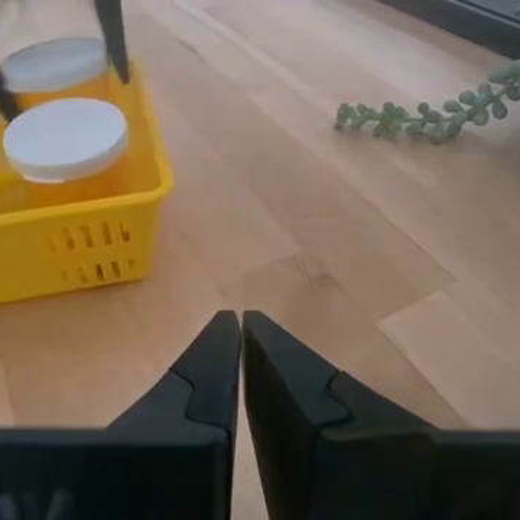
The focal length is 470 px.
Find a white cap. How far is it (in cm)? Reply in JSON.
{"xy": [65, 137], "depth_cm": 17.5}
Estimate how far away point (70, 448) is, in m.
0.035
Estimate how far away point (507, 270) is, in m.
0.211
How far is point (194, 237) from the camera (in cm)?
23.2
